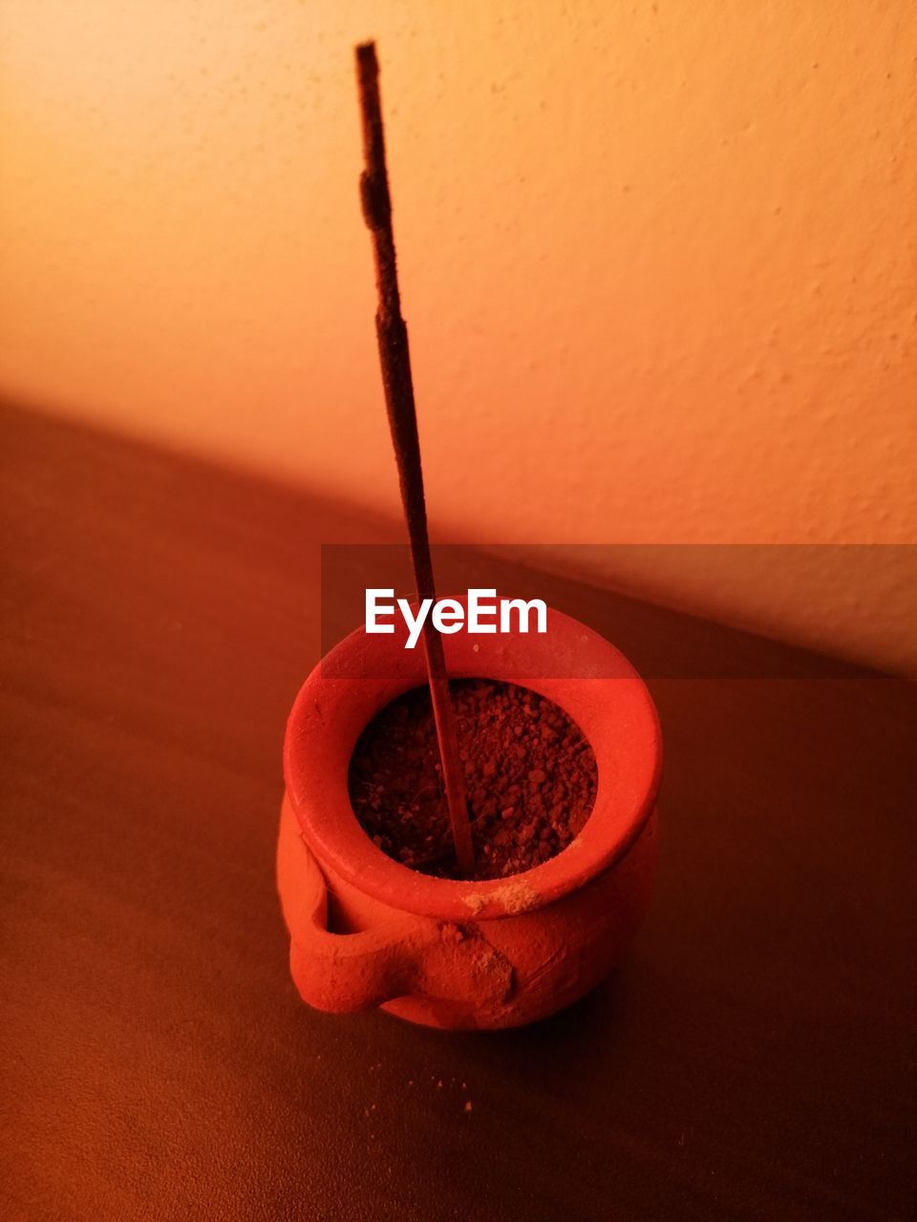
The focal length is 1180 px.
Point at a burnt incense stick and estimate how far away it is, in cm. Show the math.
Location: (405, 434)
Edge pixels: (356, 49), (466, 874)
Size in the image = √((466 - 356)² + (874 - 49)²) = 832 px
True size ≈ 10.0 cm
Distance from the camera = focal length · true size / size in the image = 1180 · 10.0 / 832 = 14.2 cm
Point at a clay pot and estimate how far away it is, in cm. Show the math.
Location: (450, 919)
Edge pixels: (318, 1007), (633, 670)
Size in the image = √((633 - 318)² + (1007 - 670)²) = 461 px
True size ≈ 7.0 cm
Distance from the camera = focal length · true size / size in the image = 1180 · 7.0 / 461 = 17.9 cm
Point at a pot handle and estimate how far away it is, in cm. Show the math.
Location: (378, 947)
Edge pixels: (285, 911), (505, 999)
Size in the image = √((505 - 285)² + (999 - 911)²) = 237 px
True size ≈ 3.4 cm
Distance from the camera = focal length · true size / size in the image = 1180 · 3.4 / 237 = 16.9 cm
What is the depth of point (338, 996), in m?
0.17
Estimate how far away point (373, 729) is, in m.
0.20
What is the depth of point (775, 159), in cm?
22.1
